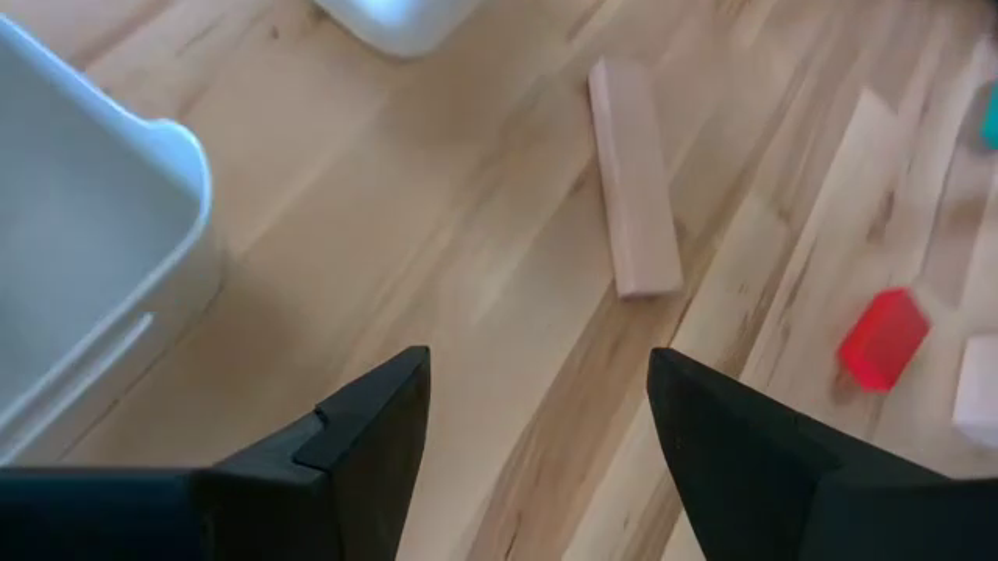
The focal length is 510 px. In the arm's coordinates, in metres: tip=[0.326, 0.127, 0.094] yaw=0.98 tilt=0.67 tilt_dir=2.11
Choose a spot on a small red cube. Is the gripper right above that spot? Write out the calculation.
Small red cube: at (881, 343)
Where the gripper would land: (443, 391)
Gap right in the image: about 0.248 m
Gap up in the image: about 0.028 m
Image right, in the arm's axes = (cos(yaw), sin(yaw)) = (cos(0.98), sin(0.98)) = (0.557, 0.830)
Image up, in the arm's axes = (-sin(yaw), cos(yaw)) = (-0.830, 0.557)
Move = gap right * image right + gap up * image up = 0.248 * (0.557, 0.830) + 0.028 * (-0.830, 0.557) = (0.115, 0.221) m
Goal = tip + move = (0.326, 0.127) + (0.115, 0.221) = (0.441, 0.348) m
Distance to move = sqrt(0.115^2 + 0.221^2) = 0.249 m
Lined up (within 0.02 m)? 0.249 >= 0.02, so no
